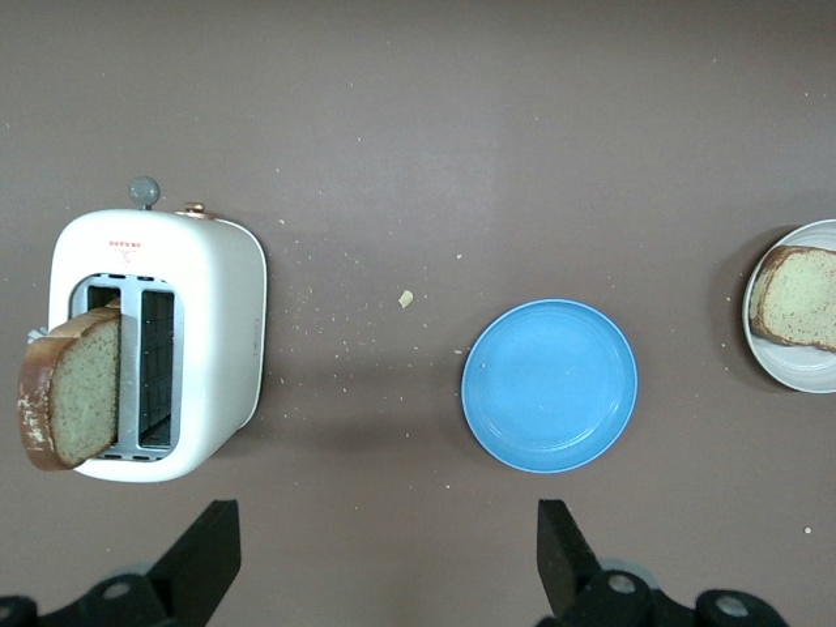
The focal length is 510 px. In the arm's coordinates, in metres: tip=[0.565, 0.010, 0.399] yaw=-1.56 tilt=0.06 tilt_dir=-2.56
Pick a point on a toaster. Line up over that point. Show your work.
Toaster: at (157, 348)
Where the gripper would land: (400, 323)
Gap right in the picture ≈ -0.210 m
Gap up in the picture ≈ 0.003 m
Picture right, in the arm's axes = (cos(yaw), sin(yaw)) = (cos(-1.56), sin(-1.56)) = (0.011, -1.000)
Picture up, in the arm's axes = (-sin(yaw), cos(yaw)) = (1.000, 0.011)
Move = gap right × picture right + gap up × picture up = -0.210 × (0.011, -1.000) + 0.003 × (1.000, 0.011) = (0.001, 0.210) m
New position = tip + move = (0.565, 0.010) + (0.001, 0.210) = (0.566, 0.220) m
Length of the move = √(0.001² + 0.210²) = 0.210 m
Lined up already (within 0.02 m)? 0.210 ≥ 0.02, so no
